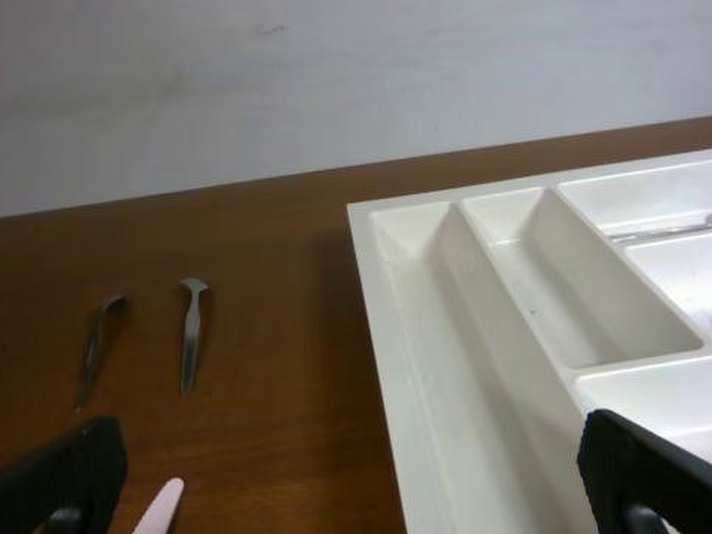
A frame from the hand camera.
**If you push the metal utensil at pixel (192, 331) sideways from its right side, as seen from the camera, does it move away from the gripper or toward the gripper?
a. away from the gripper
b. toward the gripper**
a. away from the gripper

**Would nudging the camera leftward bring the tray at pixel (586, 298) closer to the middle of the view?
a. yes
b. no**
b. no

